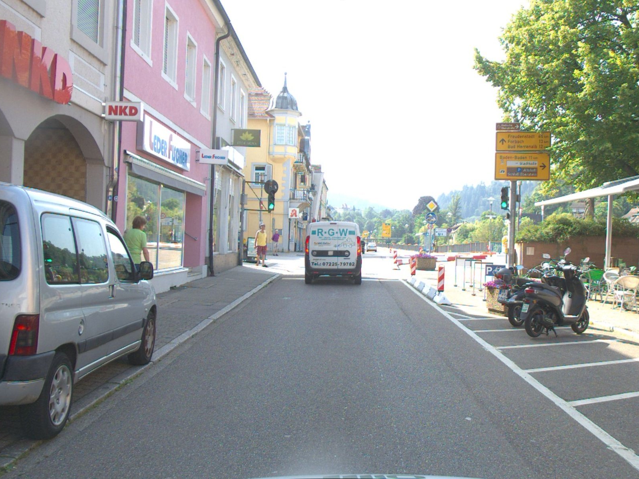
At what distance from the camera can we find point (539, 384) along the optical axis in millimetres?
6734

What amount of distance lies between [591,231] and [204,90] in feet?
52.6

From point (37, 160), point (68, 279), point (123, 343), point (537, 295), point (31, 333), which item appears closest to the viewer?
point (31, 333)

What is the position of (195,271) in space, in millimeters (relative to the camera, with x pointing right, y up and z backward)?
(-3746, -911, -19587)

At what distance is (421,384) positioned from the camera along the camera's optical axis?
659cm

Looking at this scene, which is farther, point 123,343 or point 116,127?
point 116,127

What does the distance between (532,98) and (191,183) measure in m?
14.3

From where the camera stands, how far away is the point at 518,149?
26.2 metres

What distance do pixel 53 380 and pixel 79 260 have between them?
0.92 meters

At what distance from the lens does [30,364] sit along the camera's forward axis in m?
4.36

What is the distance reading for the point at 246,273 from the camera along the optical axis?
22593 millimetres

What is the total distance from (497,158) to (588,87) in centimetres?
797

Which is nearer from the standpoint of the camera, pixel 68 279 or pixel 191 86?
pixel 68 279

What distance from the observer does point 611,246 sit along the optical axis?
68.0 feet

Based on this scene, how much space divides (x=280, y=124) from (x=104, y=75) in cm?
4137

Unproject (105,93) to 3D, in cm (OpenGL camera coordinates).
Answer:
(-369, 240, -1125)

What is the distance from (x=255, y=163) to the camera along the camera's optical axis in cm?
5283

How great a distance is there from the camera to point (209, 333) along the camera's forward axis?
993cm

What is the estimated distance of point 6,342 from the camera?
434 cm

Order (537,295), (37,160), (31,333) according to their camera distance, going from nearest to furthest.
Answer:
(31,333) < (537,295) < (37,160)

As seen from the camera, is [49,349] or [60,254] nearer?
[49,349]

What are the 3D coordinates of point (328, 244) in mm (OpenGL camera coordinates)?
(273, -156, -19161)

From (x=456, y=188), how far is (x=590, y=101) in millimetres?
13396
